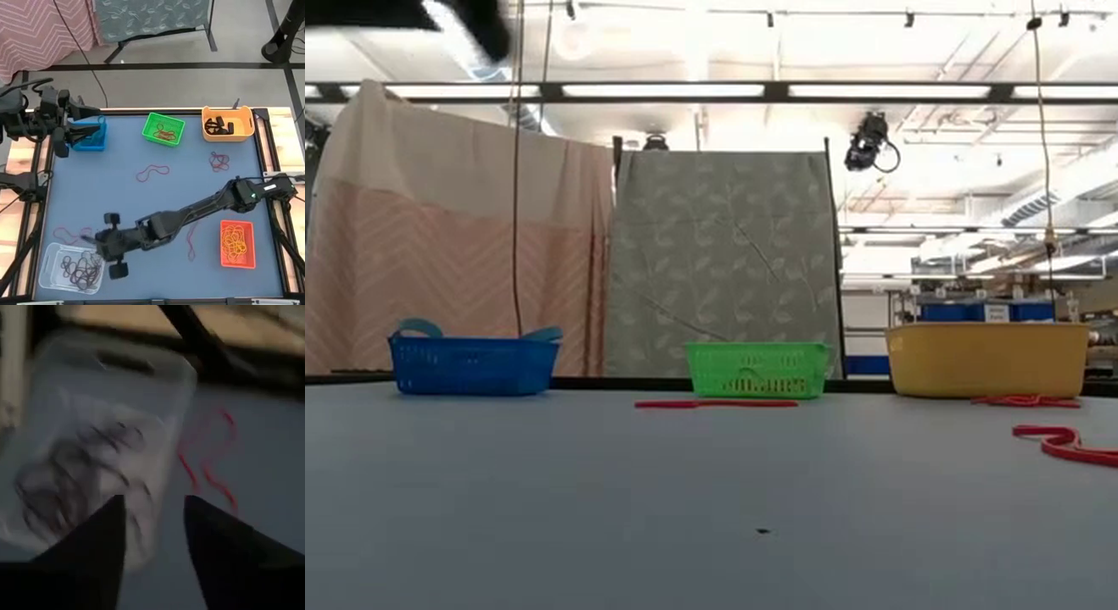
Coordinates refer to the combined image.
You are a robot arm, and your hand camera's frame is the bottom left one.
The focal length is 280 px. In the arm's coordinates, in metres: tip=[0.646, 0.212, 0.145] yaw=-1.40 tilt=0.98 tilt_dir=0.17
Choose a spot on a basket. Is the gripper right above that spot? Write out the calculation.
Basket: at (70, 406)
Spot straight below the gripper: (143, 582)
Error right in the image ≈ -0.080 m
Error up in the image ≈ 0.183 m
Image right, in the arm's axes = (cos(yaw), sin(yaw)) = (cos(-1.40), sin(-1.40)) = (0.170, -0.985)
Image up, in the arm's axes = (-sin(yaw), cos(yaw)) = (0.985, 0.170)
Move = error right × image right + error up × image up = -0.080 × (0.170, -0.985) + 0.183 × (0.985, 0.170) = (0.167, 0.110) m
Goal = tip + move = (0.646, 0.212) + (0.167, 0.110) = (0.813, 0.322) m
Length of the move = √(0.167² + 0.110²) = 0.200 m
Lined up (within 0.02 m)? 0.200 ≥ 0.02, so no
